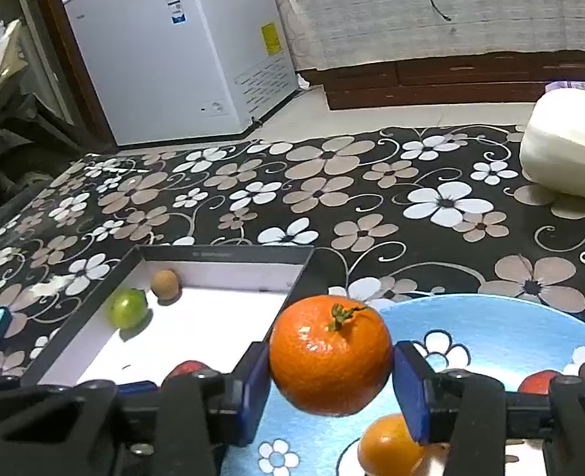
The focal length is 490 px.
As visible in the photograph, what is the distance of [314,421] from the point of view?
254 mm

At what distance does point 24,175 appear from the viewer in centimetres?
135.2

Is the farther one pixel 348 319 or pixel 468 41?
pixel 468 41

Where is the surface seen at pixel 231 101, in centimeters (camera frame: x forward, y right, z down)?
(193.2, -25.0, -55.1)

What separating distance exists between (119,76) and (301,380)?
228.0 cm

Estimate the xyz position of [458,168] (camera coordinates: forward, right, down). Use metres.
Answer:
(0.451, 0.158, -0.067)

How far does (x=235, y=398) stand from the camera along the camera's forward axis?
98 mm

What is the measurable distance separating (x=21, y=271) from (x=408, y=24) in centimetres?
154.8

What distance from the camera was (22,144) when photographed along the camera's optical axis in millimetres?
1378

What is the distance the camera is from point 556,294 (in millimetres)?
288

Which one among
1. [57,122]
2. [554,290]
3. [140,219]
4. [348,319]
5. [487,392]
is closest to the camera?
[487,392]

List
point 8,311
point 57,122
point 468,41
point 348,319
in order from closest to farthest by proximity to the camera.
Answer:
point 348,319 < point 8,311 < point 57,122 < point 468,41

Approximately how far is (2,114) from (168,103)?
96.0 centimetres

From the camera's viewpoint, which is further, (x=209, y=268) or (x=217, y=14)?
(x=217, y=14)

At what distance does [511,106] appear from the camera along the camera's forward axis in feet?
5.280

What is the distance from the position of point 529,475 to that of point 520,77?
5.460 ft

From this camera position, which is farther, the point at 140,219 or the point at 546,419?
the point at 140,219

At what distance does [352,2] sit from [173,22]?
707 mm

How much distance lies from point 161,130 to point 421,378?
2.238m

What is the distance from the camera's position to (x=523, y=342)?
242mm

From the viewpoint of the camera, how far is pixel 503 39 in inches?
58.97

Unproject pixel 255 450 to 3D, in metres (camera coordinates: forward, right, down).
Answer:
(0.233, -0.020, 0.107)

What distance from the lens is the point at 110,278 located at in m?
0.389
